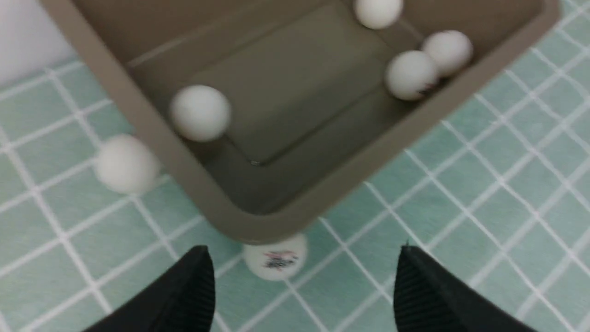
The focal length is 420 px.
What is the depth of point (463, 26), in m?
0.375
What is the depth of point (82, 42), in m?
0.240
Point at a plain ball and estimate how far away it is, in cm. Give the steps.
Position in the image: (199, 106)
Endpoints: (170, 113), (230, 113)
Apparent size = 230 - 170 = 60 px
True size ≈ 4.4 cm
Depth = focal length · true size / apparent size = 420 · 4.4 / 60 = 30.8 cm
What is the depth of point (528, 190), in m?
0.354
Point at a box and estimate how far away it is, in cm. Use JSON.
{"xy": [287, 54], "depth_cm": 37.7}
